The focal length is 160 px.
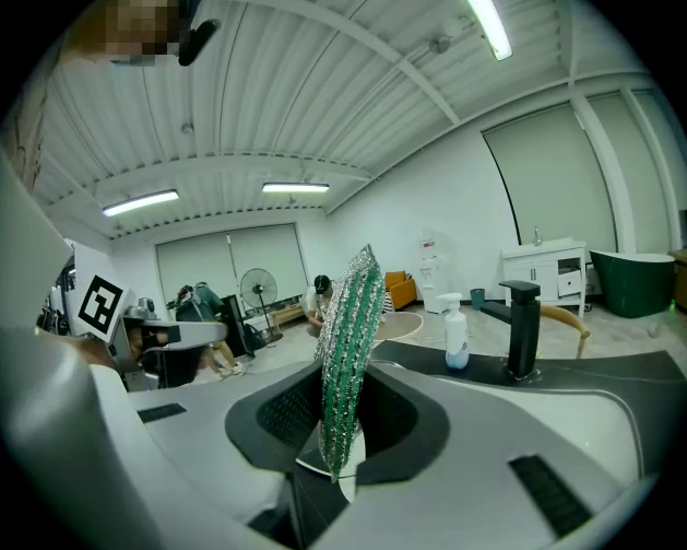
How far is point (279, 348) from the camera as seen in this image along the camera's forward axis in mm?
2473

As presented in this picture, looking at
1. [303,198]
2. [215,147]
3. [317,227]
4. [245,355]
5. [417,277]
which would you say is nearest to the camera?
[215,147]

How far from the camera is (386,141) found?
2.199 metres

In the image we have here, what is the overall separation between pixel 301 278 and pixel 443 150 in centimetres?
402.8

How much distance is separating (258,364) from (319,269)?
9.249 feet

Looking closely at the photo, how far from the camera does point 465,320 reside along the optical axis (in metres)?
0.297

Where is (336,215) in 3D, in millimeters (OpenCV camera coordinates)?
(-179, -1622, 4391)

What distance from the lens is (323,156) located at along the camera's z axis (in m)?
2.348

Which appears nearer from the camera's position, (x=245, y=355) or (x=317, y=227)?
(x=245, y=355)

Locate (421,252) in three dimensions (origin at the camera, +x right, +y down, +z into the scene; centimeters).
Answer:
(123.8, -37.0, 248.4)

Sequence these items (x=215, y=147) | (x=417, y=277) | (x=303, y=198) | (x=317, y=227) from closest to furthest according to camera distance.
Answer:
(x=215, y=147)
(x=417, y=277)
(x=303, y=198)
(x=317, y=227)

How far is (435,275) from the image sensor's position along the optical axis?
2.296 meters

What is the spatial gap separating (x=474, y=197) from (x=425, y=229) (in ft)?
3.072

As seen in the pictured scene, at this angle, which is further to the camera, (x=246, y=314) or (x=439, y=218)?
(x=246, y=314)

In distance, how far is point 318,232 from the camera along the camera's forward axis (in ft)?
14.516

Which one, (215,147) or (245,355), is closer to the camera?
(215,147)

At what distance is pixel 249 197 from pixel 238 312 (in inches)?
88.01

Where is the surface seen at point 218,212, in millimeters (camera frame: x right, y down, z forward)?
(-2700, -1369, 2972)

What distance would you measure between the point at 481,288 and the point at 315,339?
274.3cm

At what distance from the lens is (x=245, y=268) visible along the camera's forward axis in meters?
3.492

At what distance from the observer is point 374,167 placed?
289.7 cm

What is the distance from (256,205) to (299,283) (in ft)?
7.102

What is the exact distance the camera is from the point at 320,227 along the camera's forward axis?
14.643ft
